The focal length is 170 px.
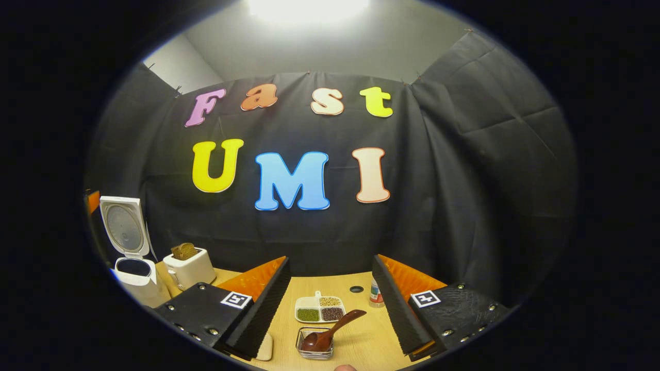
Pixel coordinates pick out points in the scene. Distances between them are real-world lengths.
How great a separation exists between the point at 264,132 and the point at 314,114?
28.2 centimetres

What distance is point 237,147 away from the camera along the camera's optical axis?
2.345 ft

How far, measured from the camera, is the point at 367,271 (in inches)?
27.89

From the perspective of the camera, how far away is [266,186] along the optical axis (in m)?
0.717

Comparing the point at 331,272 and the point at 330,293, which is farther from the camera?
the point at 331,272

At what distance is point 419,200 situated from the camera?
2.371ft

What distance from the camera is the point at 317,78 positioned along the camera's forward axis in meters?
0.861

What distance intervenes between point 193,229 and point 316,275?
0.723m

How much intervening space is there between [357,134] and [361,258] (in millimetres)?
706

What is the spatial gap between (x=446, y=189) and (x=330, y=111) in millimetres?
753

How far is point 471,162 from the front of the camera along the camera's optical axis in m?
0.523

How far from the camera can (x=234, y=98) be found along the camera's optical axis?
74.5cm

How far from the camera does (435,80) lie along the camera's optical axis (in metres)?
0.675

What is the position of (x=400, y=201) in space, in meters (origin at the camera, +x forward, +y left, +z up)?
(0.767, -0.346, -0.072)

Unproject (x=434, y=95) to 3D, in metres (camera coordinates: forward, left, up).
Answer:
(0.720, -0.650, 0.669)

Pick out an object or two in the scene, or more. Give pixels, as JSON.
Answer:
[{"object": "light wooden table", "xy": [361, 340]}]
